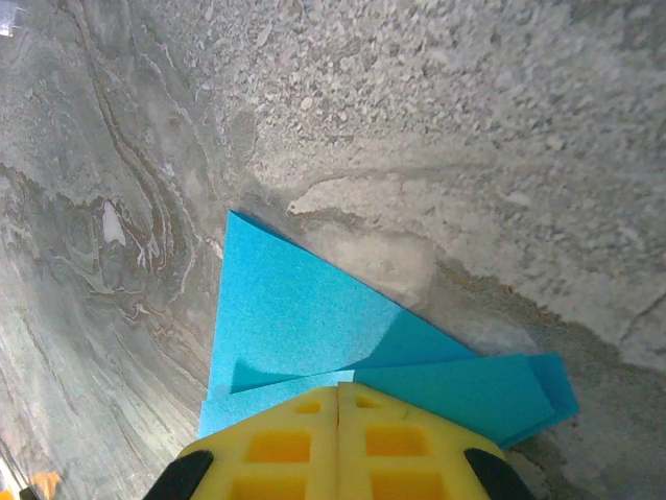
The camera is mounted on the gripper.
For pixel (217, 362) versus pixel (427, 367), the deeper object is pixel (217, 362).
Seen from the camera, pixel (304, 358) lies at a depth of 10.1 centimeters.
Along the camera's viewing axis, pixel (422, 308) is 7.8 centimeters out.
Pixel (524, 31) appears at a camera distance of 5.8 centimeters.
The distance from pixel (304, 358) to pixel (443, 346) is 3.9 centimeters.
